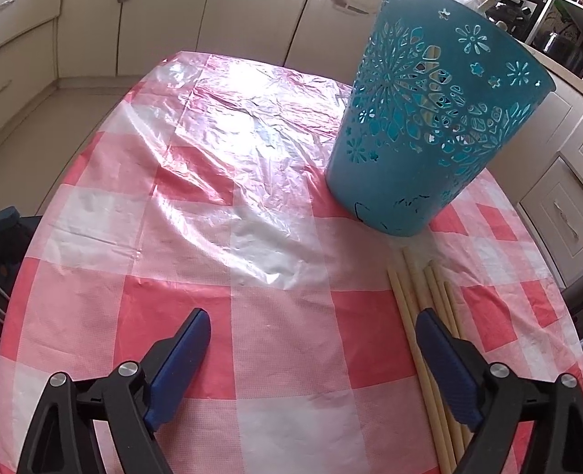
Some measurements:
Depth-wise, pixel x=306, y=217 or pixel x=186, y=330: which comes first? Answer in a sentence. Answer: Of pixel x=306, y=217 and pixel x=186, y=330, nearest the camera position is pixel x=186, y=330.
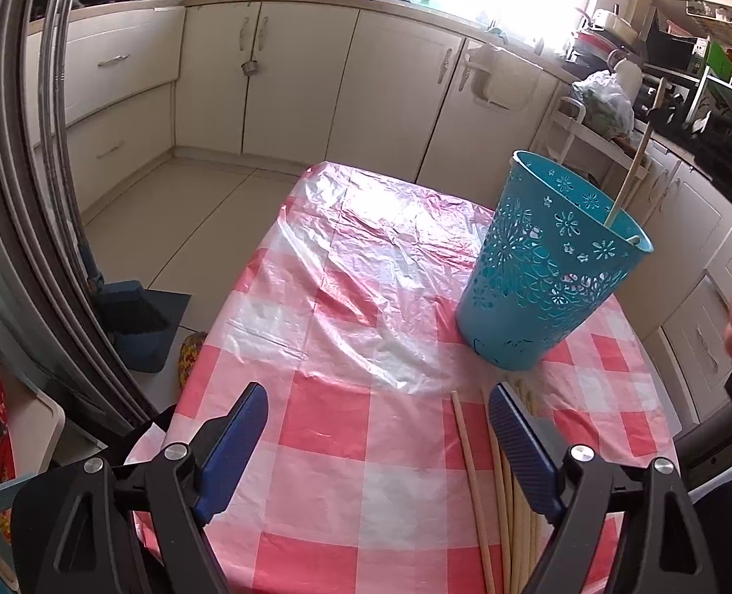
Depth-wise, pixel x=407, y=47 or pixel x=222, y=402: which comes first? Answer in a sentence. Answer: Of pixel x=407, y=47 and pixel x=222, y=402, nearest the camera position is pixel x=222, y=402.
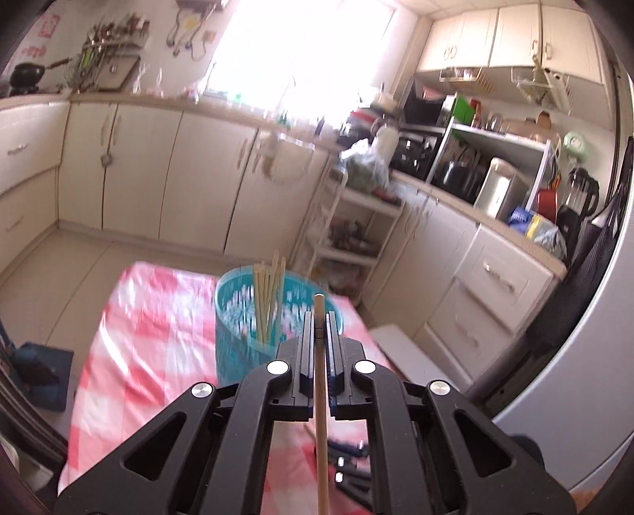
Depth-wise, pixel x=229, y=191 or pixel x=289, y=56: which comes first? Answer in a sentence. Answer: Of pixel x=229, y=191 and pixel x=289, y=56, nearest the camera position is pixel x=229, y=191.
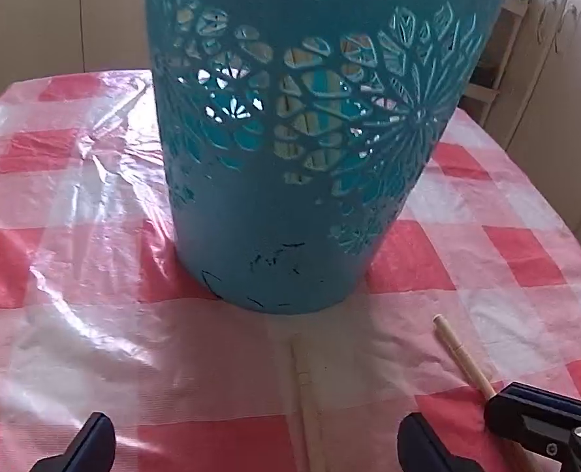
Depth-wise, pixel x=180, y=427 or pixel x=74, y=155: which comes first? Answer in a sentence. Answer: Of pixel x=180, y=427 and pixel x=74, y=155, nearest the camera position is pixel x=180, y=427.
